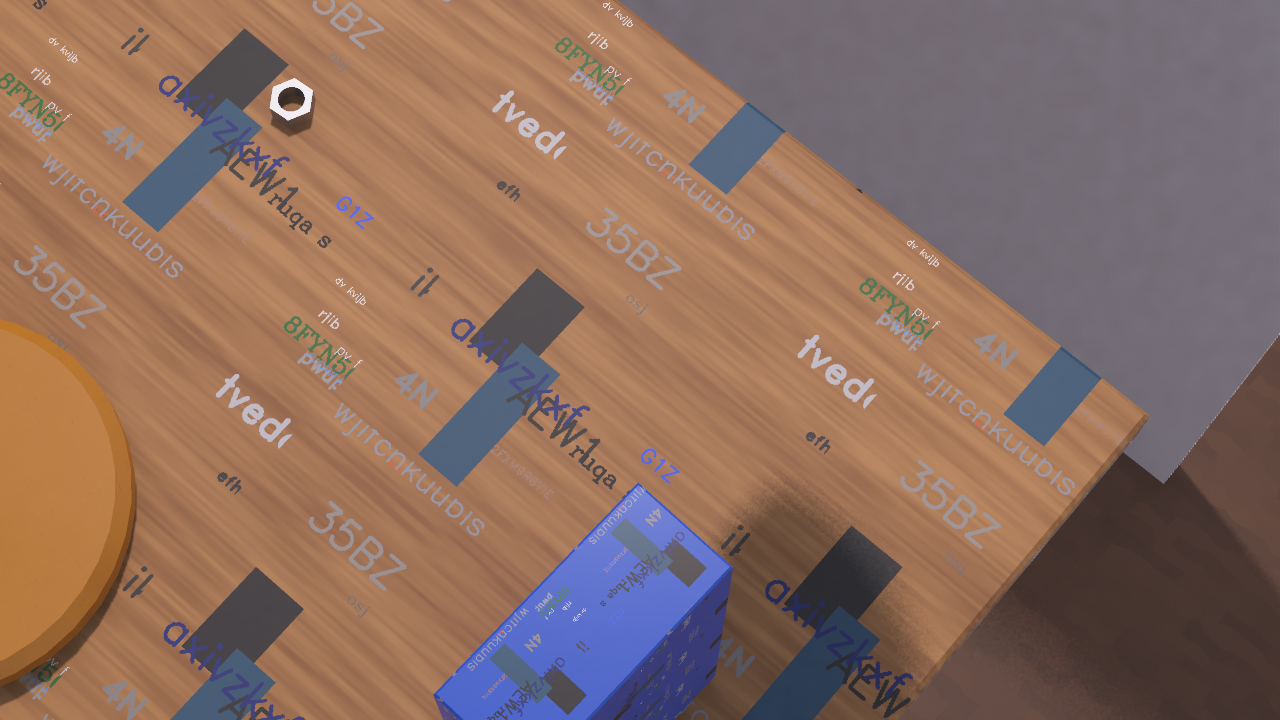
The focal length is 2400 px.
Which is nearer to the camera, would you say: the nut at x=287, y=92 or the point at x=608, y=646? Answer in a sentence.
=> The nearer one is the point at x=608, y=646.
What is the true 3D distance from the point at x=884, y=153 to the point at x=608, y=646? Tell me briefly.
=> roughly 103.7 centimeters
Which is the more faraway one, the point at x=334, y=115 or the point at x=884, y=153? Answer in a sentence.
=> The point at x=884, y=153, it's more distant.
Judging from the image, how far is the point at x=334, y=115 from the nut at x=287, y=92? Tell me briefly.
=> Just about 2.1 centimeters.
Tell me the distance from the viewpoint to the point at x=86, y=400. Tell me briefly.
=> Estimated at 90.0 centimeters.
